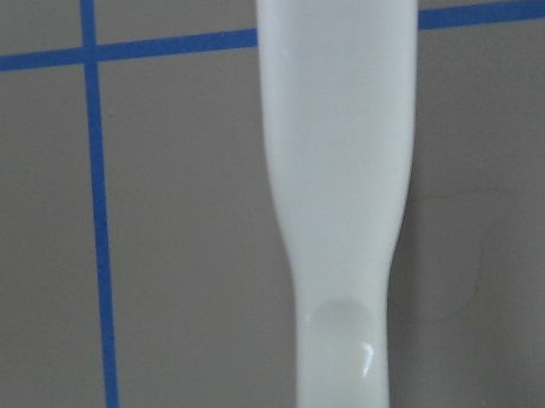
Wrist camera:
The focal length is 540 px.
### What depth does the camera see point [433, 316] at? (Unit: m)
0.295 meters

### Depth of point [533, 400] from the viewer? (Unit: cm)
28.2 centimeters

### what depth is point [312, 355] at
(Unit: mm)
130 millimeters

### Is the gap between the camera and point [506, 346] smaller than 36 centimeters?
yep

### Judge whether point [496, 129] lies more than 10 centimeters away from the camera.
yep

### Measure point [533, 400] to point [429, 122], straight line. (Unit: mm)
158 millimeters

